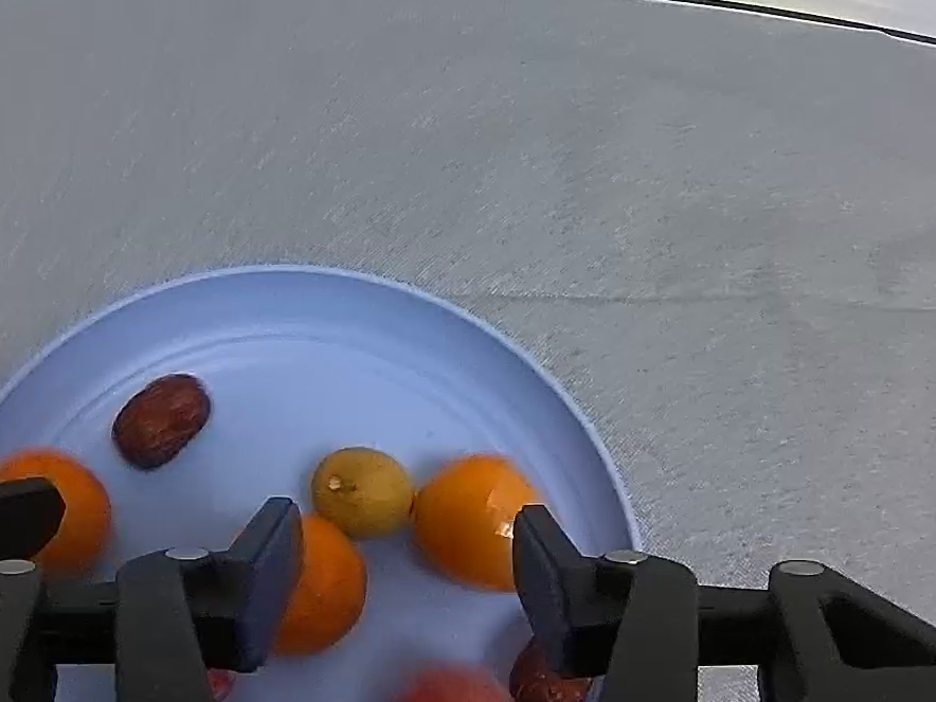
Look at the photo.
The small yellow fruit at [360, 486] reaches the light blue plate at [312, 362] after moving, by the camera's directions, 0.7 inches to the left, 1.3 inches up and 1.7 inches forward.
For the small yellow fruit at [360, 486] to end up where the red fruit at [448, 701] is, the camera-frame move is 0.9 inches to the right, 2.0 inches down and 1.1 inches back.
